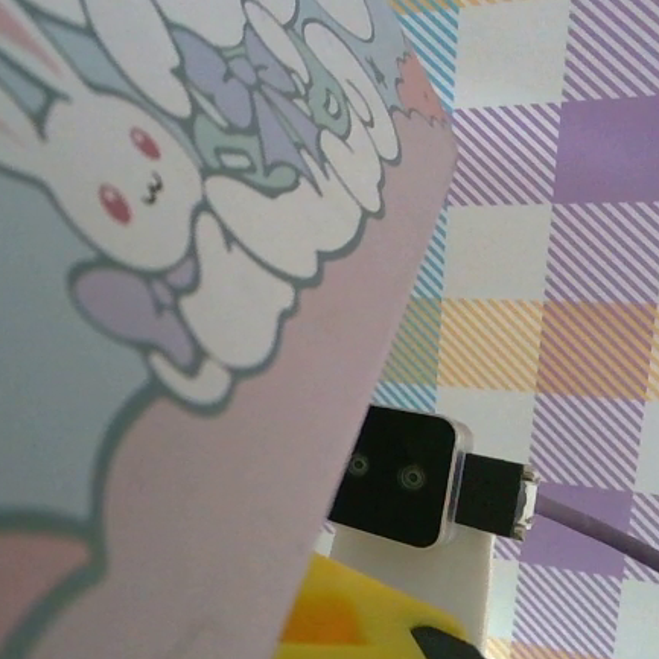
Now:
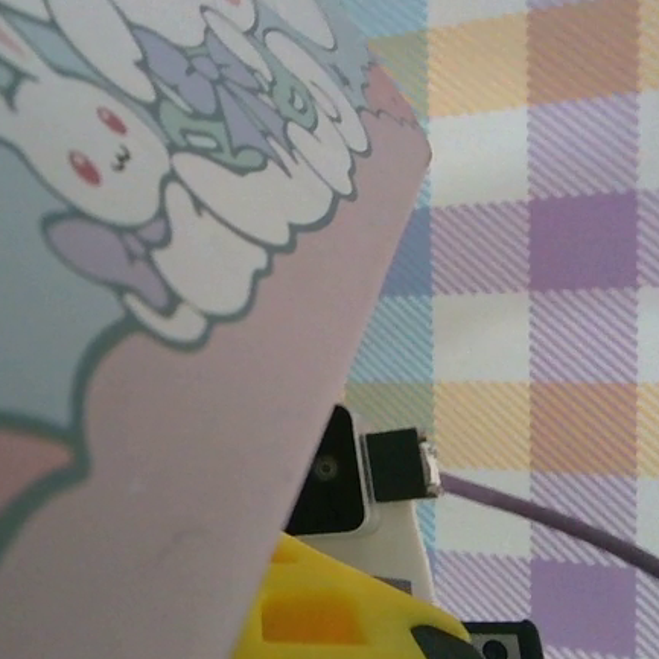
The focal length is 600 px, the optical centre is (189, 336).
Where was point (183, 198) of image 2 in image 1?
moved
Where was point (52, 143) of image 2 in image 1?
moved
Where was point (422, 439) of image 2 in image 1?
moved
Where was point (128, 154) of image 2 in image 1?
moved
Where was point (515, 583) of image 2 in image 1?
hidden
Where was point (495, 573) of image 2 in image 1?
hidden
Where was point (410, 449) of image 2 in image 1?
moved
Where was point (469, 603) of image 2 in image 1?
hidden
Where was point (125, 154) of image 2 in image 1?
moved
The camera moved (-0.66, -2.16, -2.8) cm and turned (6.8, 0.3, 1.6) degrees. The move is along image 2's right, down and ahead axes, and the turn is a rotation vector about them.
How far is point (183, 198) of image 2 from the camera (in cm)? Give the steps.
Match in image 1: it moved, so can't triangulate
Depth by eye ≈ 6.5 cm
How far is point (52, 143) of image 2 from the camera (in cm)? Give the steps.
Match in image 1: it moved, so can't triangulate
Depth by eye ≈ 5.7 cm
